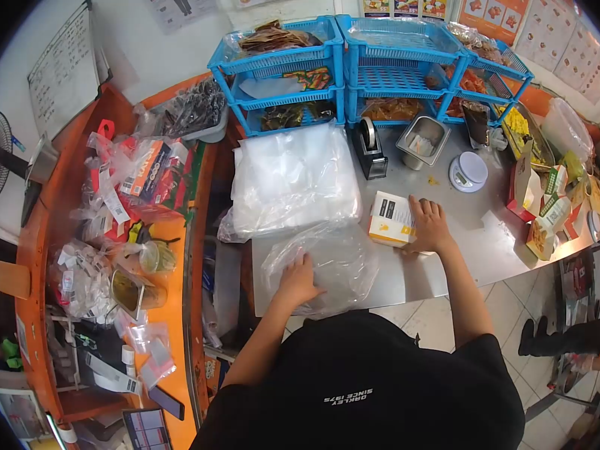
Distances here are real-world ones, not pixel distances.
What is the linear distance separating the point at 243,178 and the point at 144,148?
33.8 centimetres

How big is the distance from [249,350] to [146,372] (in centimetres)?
56.4

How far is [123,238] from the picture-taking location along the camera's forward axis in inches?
26.17

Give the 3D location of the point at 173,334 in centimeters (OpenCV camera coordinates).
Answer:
(-39.4, 33.1, 57.3)

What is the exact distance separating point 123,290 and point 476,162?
3.770ft

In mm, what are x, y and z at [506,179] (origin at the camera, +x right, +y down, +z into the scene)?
(708, -168, 542)

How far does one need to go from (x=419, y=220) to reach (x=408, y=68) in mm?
514

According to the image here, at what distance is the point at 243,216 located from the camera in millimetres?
555

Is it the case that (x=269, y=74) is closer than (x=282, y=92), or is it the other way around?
(x=282, y=92)

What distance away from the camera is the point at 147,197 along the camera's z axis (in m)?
0.546

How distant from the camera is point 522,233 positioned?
18.85 inches

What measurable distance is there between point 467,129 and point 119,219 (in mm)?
1198

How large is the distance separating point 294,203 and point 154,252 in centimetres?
40.7

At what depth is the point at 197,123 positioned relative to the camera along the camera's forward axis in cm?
66.6

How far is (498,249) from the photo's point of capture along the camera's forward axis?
475 millimetres

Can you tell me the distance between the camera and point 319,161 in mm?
562

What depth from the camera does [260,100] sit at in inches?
21.87

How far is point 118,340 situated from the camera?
0.592 meters

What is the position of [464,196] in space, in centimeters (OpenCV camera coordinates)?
(48.5, -9.0, 55.5)
